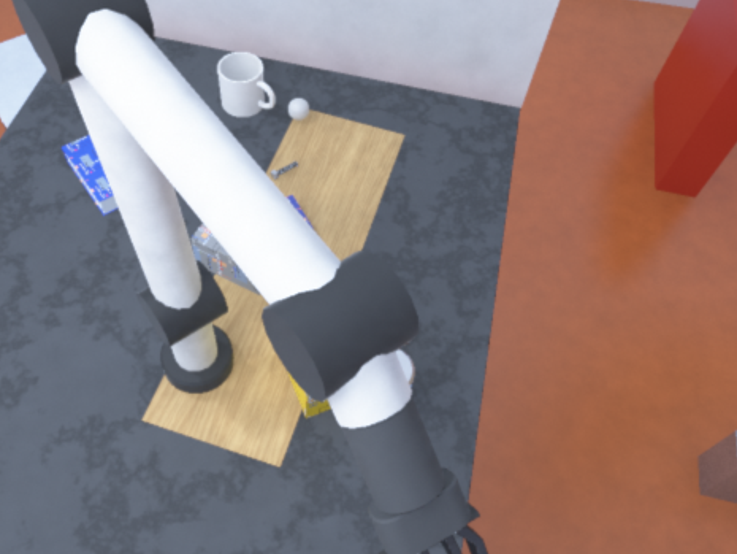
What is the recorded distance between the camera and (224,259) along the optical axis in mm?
1080

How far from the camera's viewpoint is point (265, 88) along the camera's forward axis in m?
1.275

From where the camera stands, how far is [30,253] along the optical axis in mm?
1126

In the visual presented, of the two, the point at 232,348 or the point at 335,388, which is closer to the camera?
the point at 335,388

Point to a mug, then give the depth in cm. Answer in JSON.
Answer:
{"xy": [243, 92], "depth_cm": 127.9}

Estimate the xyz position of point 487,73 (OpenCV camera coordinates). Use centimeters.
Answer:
(23.6, -40.5, 143.0)

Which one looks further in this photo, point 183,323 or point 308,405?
point 308,405

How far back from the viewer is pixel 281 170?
1248mm

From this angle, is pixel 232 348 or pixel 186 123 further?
pixel 232 348

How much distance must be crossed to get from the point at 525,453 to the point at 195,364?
1290 mm

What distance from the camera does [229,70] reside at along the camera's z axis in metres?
1.321

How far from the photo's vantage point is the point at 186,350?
0.946 meters

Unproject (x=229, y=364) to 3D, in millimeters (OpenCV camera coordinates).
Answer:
(-203, 127, 1015)

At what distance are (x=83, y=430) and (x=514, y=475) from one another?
132.5 centimetres

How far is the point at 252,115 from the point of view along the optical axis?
133.3 centimetres

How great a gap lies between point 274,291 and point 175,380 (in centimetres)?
54.3

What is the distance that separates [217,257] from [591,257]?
64.68 inches

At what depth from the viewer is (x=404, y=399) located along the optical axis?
52.4 centimetres
